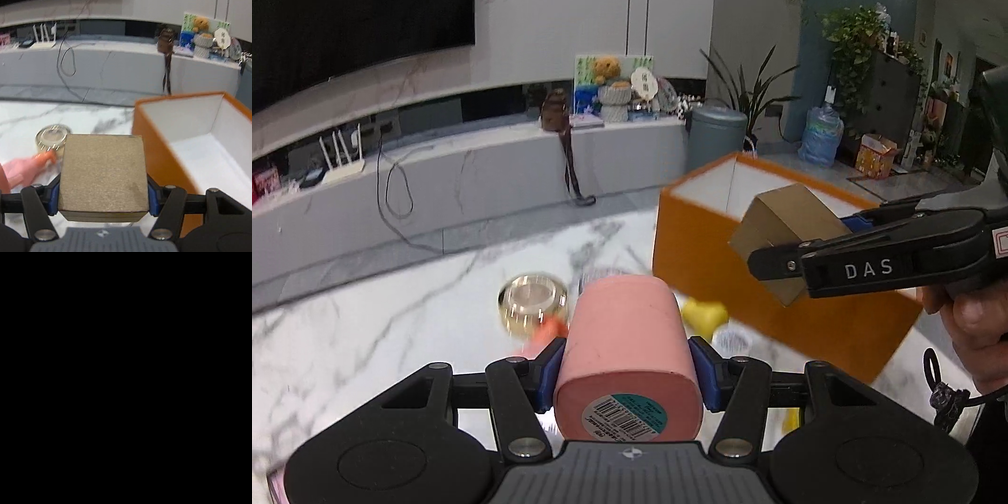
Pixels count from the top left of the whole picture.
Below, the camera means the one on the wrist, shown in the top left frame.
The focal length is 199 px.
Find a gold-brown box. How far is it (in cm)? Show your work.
Location: (105, 177)
Edges: (102, 222), (104, 134)
Size in pixels = √((104 - 102)² + (222 - 134)²) = 88 px
Real size ≈ 5.8 cm
Distance = focal length × real size / size in pixels = 199 × 5.8 / 88 = 13.1 cm
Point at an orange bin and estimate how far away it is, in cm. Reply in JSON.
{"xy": [226, 148], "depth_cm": 37.2}
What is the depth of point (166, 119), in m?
0.349
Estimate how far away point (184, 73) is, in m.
1.233
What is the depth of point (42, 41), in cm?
141.9
